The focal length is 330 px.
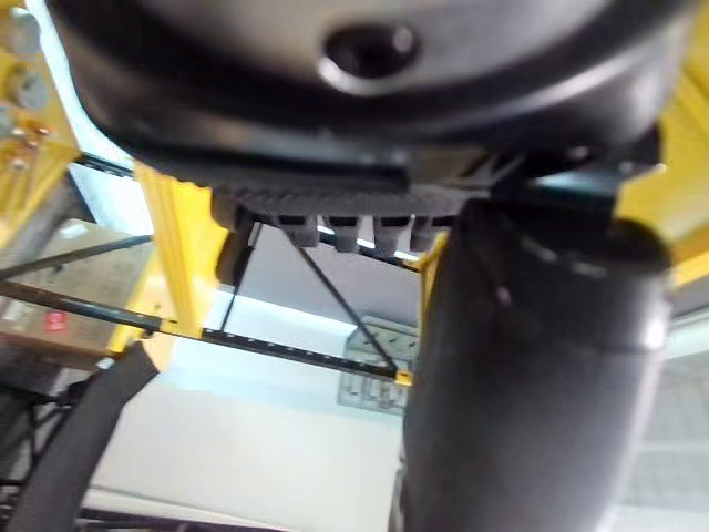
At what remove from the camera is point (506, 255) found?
0.047 m

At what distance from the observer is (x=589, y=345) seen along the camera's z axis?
0.141 feet

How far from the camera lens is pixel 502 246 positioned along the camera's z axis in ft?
0.155

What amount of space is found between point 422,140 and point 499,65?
13mm

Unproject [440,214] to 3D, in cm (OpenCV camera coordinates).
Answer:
(1.5, -1.5, 7.1)

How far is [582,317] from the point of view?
43 millimetres

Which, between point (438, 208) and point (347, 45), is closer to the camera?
point (347, 45)

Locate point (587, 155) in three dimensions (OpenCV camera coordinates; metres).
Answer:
(0.032, -0.019, 0.048)

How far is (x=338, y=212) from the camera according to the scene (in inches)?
2.96

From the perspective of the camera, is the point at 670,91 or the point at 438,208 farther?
the point at 438,208

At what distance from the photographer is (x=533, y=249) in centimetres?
4.5

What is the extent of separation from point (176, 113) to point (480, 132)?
0.042 m

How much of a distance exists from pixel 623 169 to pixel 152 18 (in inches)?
2.62

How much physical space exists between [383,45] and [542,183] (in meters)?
0.030

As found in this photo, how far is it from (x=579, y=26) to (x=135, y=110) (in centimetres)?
5.9

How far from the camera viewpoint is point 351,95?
0.045m

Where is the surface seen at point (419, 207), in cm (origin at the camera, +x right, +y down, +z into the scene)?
(1.0, -1.6, 6.8)

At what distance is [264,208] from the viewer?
0.074 meters

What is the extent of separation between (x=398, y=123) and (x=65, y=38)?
0.149ft

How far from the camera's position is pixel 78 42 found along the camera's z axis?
4.2cm
